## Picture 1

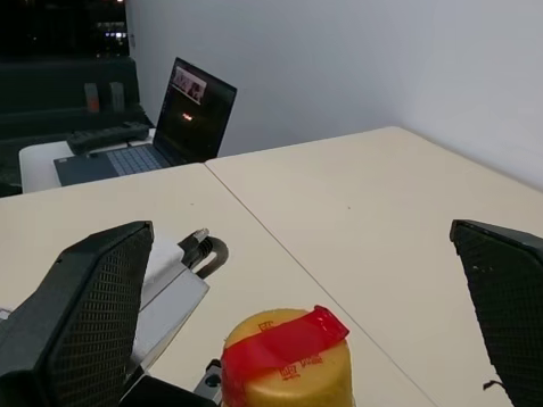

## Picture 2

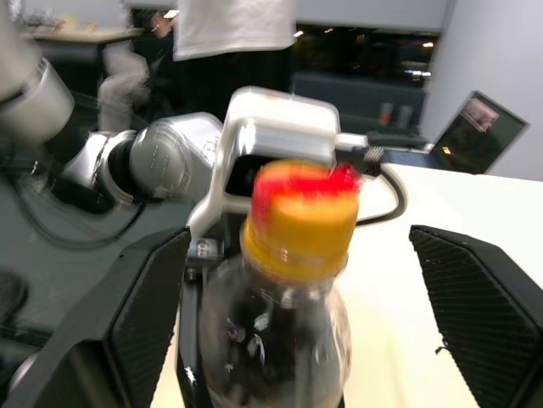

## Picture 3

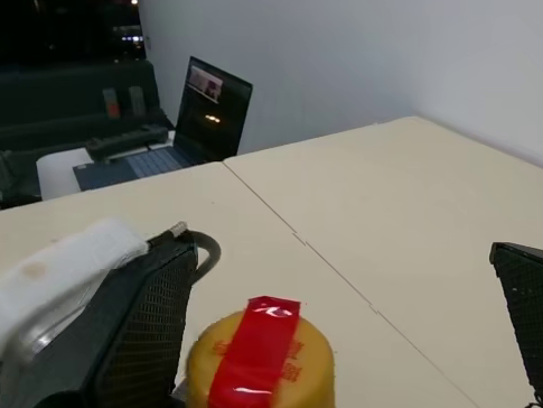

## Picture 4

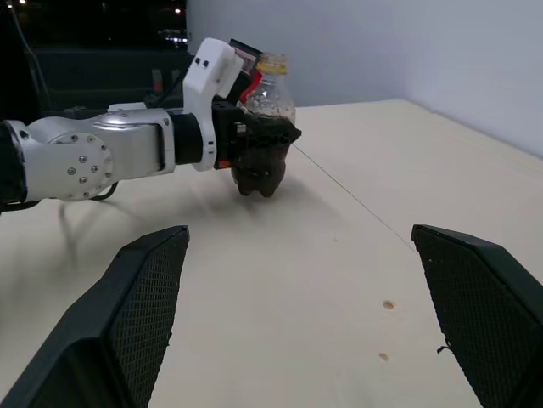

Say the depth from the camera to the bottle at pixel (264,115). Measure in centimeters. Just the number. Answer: 33.5
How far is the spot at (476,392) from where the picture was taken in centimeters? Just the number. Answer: 7.2
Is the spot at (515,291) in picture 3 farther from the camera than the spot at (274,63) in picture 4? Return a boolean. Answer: false
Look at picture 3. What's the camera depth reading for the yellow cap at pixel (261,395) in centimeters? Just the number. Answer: 7.7
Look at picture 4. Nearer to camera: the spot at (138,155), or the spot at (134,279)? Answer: spot at (134,279)
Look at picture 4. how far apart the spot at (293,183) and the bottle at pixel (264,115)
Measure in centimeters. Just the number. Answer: 12.7
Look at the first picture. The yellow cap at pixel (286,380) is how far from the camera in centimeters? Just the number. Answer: 9.9
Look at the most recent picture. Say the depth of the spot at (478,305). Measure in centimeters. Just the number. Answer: 7.2
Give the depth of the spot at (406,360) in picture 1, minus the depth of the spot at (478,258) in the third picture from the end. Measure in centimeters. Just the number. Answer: 29.1
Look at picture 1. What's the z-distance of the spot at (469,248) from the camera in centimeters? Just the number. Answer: 9.7
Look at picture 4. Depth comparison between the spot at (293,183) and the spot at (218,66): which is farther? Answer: spot at (293,183)
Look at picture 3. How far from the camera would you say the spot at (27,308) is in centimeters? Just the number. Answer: 9.8
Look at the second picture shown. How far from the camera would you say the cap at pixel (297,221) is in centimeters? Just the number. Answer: 7.8
